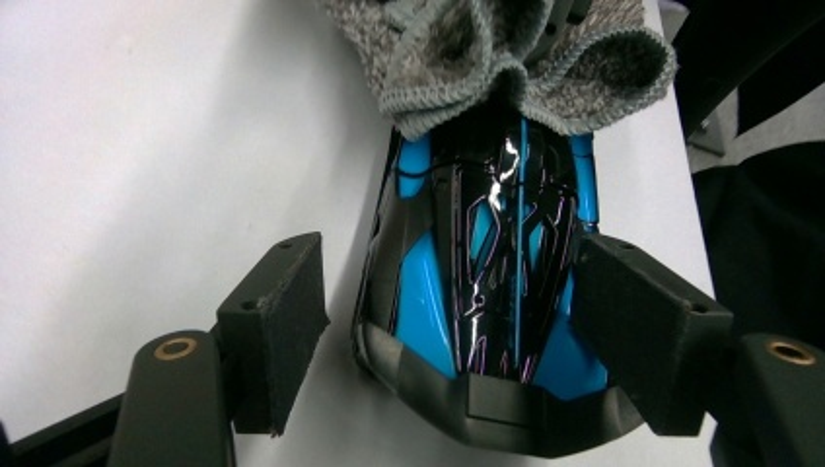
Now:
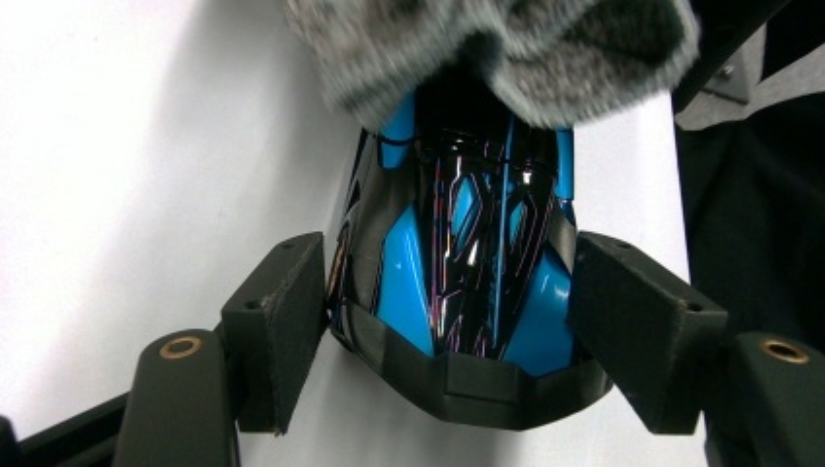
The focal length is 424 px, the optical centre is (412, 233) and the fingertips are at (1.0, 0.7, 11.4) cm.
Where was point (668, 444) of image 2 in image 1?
out of view
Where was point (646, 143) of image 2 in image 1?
[665, 174]
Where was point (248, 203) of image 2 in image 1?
[278, 217]
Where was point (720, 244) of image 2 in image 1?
[726, 280]
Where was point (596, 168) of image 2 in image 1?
[618, 197]
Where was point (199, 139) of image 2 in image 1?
[232, 151]
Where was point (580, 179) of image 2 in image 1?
[604, 206]
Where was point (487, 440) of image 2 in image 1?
[513, 464]
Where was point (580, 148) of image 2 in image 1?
[602, 176]
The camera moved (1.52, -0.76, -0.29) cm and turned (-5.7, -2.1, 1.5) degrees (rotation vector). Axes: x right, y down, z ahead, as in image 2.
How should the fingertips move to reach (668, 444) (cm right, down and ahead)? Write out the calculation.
In image 1: out of view, so can't triangulate
Depth ≈ 12.7 cm
Right of the camera ≈ 7.8 cm
Down from the camera ≈ 6.4 cm
Offset = (right, down, depth) - fingertips = (7.8, 6.4, 12.7) - (1.0, 0.7, 11.4) = (6.8, 5.7, 1.3) cm
Between the fingers? no
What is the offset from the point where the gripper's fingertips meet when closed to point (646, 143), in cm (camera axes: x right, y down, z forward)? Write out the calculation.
In image 1: (665, 174)
Lens distortion: small
With the camera's turn undone = (665, 174) rotated by (5.7, 2.1, -1.5) degrees = (690, 121)
Parallax in x = 690 - 646 = 44 px
Pixels from centre = 690 - 412 = 278 px
Depth = (focal length * move right - pixels from centre * move ahead) / parallax = (424 * 1.52 - 278 * (-0.29)) / 44 = (644.48 - (-80.62)) / 44 = 725.1 / 44 = 16.5 cm
Right of the camera = (x - centre x) * depth / focal length = (646 - 412) * 16.5 / 424 = 9.1 cm
Down from the camera = (y - centre y) * depth / focal length = (143 - 233) * 16.5 / 424 = -3.5 cm
Offset = (right, down, depth) - fingertips = (9.1, -3.5, 16.5) - (1.0, 0.7, 11.4) = (8.1, -4.2, 5.1) cm
Between the fingers? no
